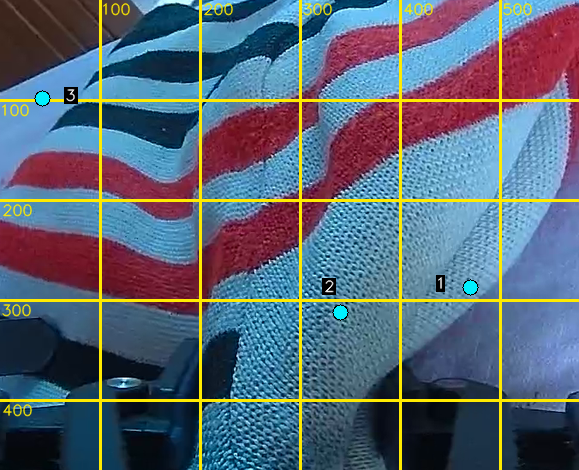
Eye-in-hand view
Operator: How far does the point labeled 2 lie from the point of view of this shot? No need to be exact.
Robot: 111 mm.
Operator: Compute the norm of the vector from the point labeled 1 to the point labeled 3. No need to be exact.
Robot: 442 mm.
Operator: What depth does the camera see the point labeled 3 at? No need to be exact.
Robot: 476 mm.
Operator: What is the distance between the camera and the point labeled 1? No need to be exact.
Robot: 119 mm.
